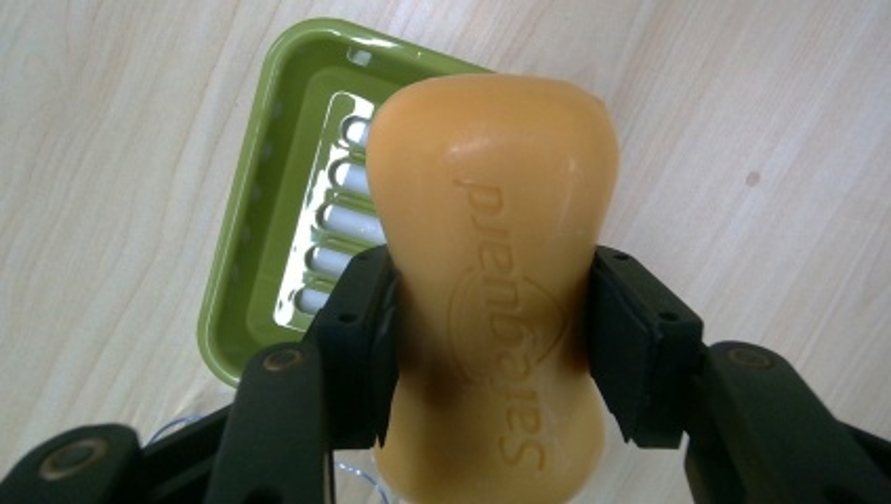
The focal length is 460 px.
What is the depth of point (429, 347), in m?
0.080
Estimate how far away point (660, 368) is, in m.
0.069
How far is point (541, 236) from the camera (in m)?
0.073
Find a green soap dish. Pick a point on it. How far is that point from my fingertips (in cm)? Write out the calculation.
Where the fingertips would meet: at (484, 282), depth ~ 11.4 cm
Green soap dish: at (301, 223), depth ~ 17.5 cm
Ahead = object depth - fingertip depth = 17.5 - 11.4 = 6.1 cm
Right of the fingertips ~ -6.5 cm
Down from the fingertips ~ -1.9 cm
Total distance = sqrt(ahead**2 + right**2 + down**2) = sqrt(6.1**2 + (-6.5)**2 + (-1.9)**2) = 9.1 cm
